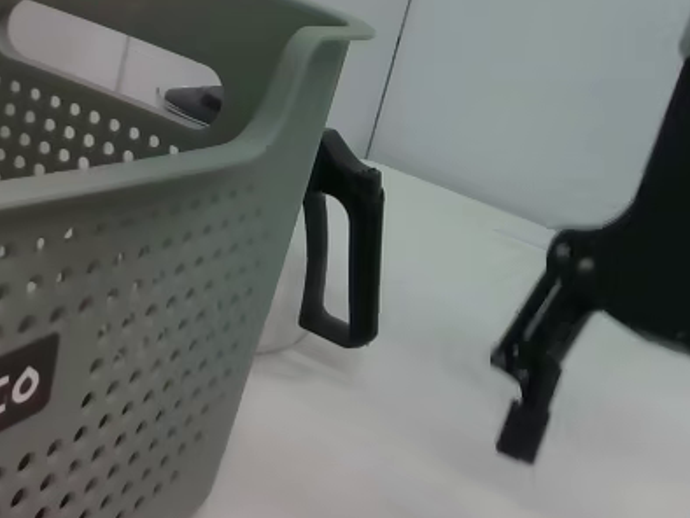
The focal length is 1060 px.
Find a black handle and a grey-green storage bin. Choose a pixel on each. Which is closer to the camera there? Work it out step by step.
Black handle: pixel (344, 179), depth ≈ 51.1 cm
Grey-green storage bin: pixel (111, 233), depth ≈ 26.8 cm
Compare the depths: 26.8 < 51.1
Answer: grey-green storage bin
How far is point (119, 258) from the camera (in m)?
0.278
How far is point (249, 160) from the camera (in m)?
0.304
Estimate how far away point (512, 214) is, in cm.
95.1
